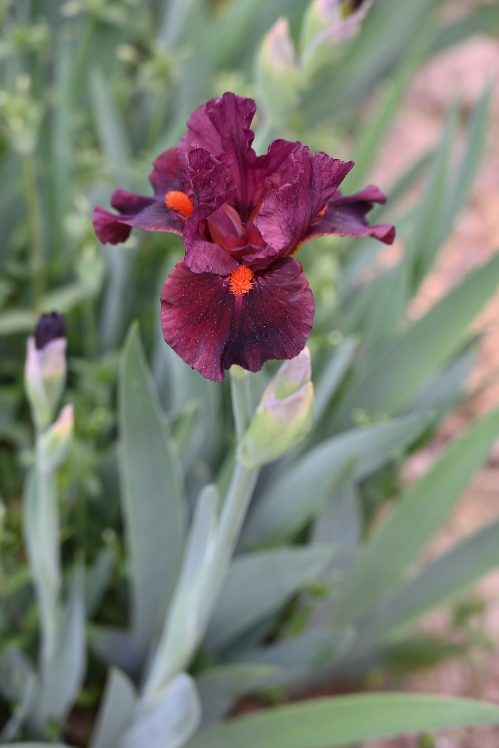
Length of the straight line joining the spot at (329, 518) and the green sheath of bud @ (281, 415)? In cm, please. 22.4
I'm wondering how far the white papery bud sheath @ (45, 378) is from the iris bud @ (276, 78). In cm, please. 19.7
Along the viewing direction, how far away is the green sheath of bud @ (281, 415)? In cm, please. 38.3
